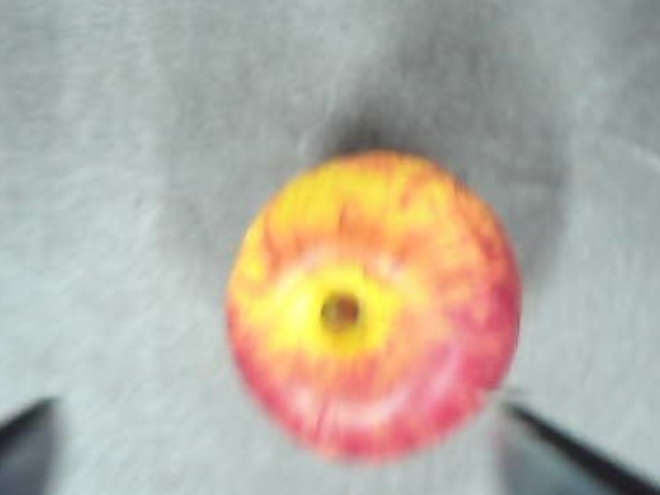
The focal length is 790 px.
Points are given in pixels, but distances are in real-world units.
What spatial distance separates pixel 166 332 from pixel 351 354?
9.2 cm

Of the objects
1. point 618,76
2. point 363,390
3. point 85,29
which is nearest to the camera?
point 363,390

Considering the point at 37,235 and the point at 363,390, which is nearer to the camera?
the point at 363,390

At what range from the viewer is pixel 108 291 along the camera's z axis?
258 millimetres

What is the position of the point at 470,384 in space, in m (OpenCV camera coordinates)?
(0.033, 0.032, 0.186)

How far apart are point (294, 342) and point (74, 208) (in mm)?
110

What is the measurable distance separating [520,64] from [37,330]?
0.175 metres

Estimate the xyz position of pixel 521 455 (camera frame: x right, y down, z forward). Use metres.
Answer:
(0.029, 0.031, 0.121)

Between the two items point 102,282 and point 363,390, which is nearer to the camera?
point 363,390

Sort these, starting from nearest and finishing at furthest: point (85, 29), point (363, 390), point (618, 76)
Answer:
point (363, 390)
point (618, 76)
point (85, 29)

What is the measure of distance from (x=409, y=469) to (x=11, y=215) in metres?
0.154

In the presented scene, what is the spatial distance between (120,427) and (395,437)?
113 mm

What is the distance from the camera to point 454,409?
187 mm

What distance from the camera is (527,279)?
0.239m

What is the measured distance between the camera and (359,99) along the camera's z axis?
0.794 ft

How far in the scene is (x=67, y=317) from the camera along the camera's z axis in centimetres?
26.0

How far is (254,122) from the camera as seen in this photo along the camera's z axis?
0.247m

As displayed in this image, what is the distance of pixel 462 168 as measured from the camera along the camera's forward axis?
0.239 m

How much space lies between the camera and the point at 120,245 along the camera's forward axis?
25.6 centimetres

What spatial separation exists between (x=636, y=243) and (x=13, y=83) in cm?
20.0

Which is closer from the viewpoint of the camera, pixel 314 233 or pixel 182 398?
pixel 314 233

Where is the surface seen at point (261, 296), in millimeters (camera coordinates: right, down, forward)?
(-17, 12, 190)

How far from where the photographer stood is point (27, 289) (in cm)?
26.2
